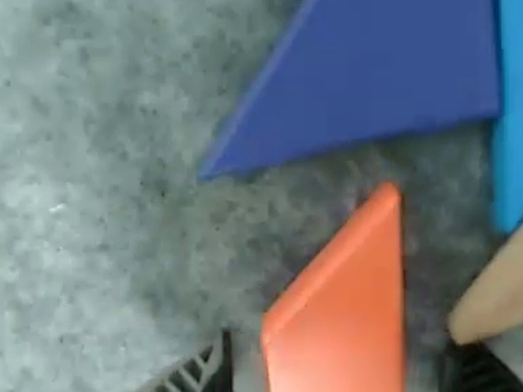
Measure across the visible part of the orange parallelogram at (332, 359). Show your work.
Physical size ≈ 2.4 cm
Edge pixels: (266, 361), (404, 358)
Size in the image = √((404 - 266)² + (361 - 358)²) = 138 px
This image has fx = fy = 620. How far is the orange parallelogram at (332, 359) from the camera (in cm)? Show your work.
Distance from the camera = focal length · physical size / size in the image = 620 · 2.4 / 138 = 10.8 cm
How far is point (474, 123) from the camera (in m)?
0.096
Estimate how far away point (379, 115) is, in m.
0.085
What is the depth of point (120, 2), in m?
0.087
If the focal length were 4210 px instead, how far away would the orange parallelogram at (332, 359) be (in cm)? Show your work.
Distance from the camera = focal length · physical size / size in the image = 4210 · 2.4 / 138 = 73.2 cm
